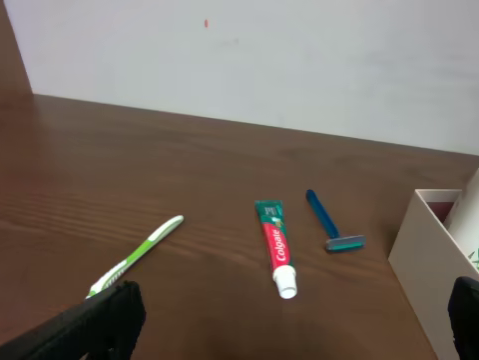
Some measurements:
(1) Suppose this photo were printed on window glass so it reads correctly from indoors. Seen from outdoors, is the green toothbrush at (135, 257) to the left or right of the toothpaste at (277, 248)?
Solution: Right.
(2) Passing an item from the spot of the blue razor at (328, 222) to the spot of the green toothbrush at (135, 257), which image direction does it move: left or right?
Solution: Left.
